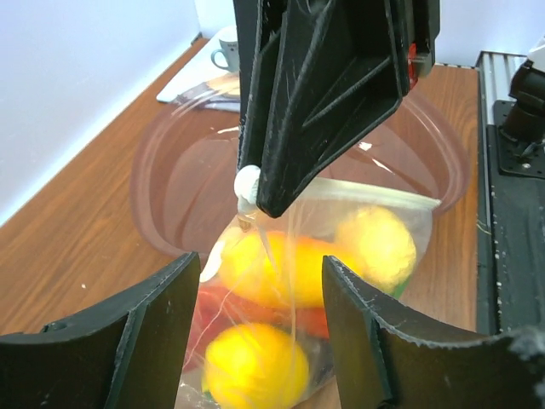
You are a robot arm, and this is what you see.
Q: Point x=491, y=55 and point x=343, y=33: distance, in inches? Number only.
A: 32.5
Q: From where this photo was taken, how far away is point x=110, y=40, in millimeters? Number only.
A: 663
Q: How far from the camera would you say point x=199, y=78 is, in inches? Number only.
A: 29.9
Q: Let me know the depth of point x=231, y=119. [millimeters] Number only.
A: 662
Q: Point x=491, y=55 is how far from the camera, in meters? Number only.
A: 0.748
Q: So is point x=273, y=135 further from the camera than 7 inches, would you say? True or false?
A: false
